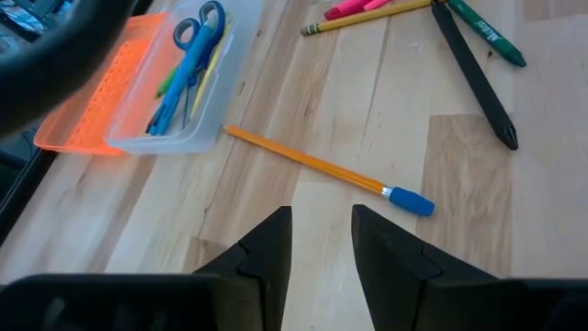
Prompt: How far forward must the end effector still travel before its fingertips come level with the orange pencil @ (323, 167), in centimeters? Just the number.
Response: 10.7

